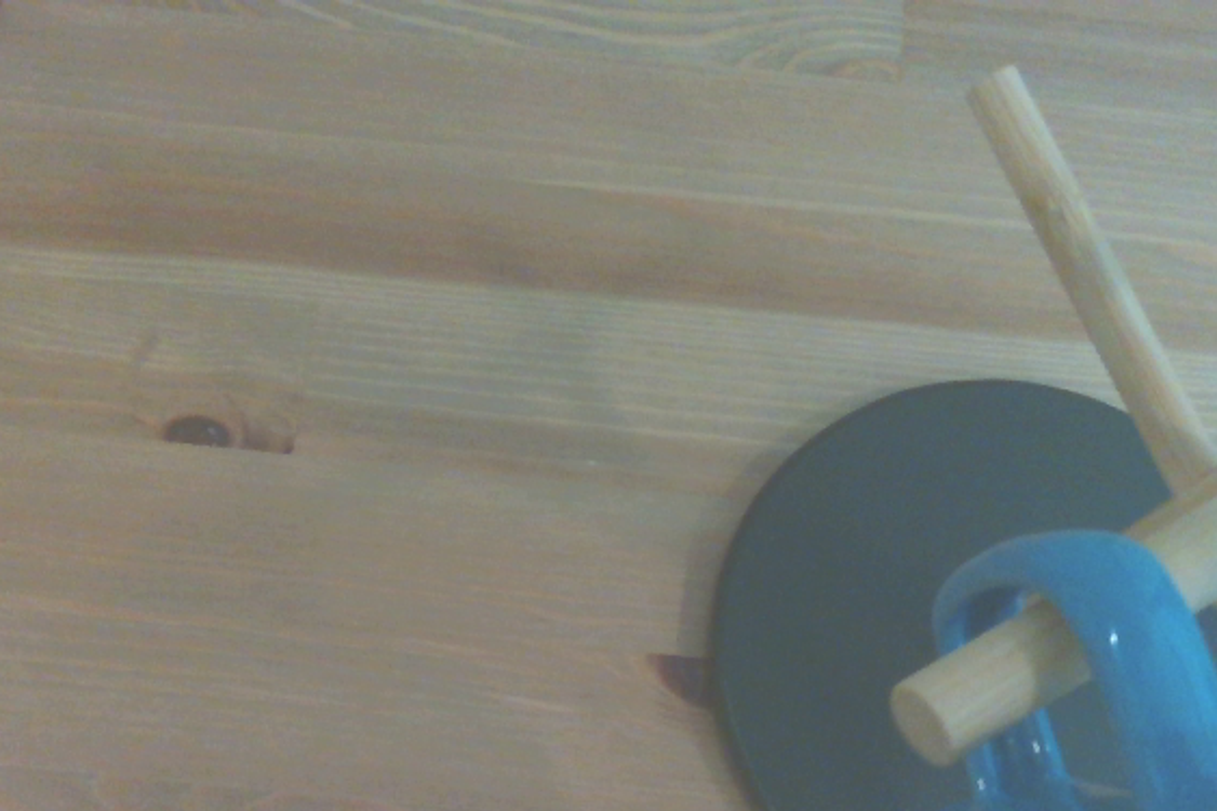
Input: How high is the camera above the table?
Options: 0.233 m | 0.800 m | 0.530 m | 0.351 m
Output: 0.351 m
